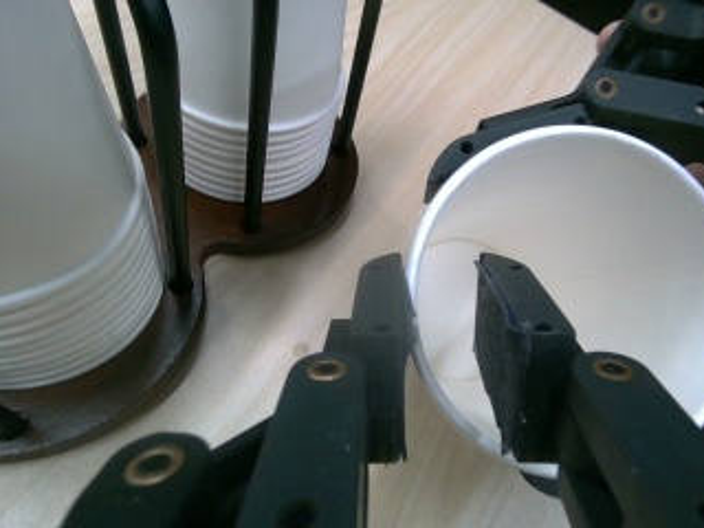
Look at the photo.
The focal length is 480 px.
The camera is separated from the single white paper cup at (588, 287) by 13.0 centimeters.
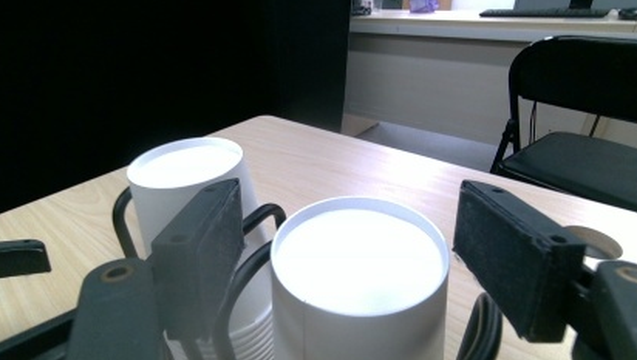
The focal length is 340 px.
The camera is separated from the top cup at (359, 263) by 10.6 centimeters.
